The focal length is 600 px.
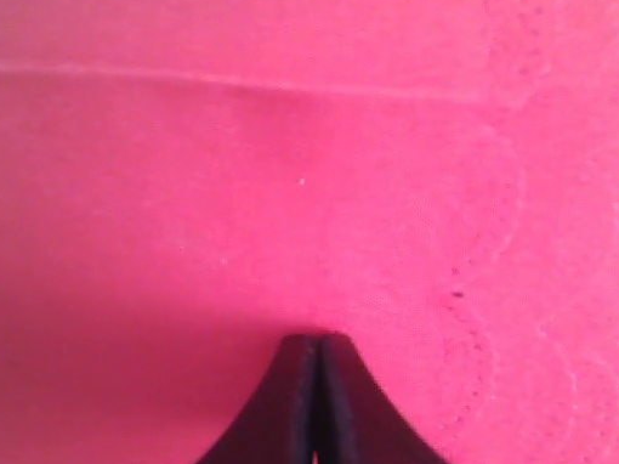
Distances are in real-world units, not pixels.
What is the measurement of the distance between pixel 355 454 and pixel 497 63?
6.8 centimetres

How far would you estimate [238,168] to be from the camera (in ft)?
0.351

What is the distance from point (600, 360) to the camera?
0.119 m

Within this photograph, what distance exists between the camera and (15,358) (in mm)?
117

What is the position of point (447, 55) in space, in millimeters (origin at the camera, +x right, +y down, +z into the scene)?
(24, -30, 102)

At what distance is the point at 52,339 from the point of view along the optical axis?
116mm

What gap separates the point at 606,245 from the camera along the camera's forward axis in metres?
0.112

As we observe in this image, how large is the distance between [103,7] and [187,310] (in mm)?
55

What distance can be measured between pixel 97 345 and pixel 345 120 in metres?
0.064

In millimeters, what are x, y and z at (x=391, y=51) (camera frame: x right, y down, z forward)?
(14, -31, 102)

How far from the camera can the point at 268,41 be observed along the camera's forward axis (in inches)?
3.98

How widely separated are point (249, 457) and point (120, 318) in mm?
50

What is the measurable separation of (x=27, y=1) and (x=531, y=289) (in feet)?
0.336

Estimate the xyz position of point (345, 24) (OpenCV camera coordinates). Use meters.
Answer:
(0.006, -0.035, 0.100)

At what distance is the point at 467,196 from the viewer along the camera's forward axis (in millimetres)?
109

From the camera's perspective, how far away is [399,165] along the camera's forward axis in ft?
0.351

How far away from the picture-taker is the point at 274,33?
101 mm

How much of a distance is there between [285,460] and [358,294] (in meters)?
0.044

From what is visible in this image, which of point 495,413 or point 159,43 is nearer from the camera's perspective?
point 159,43
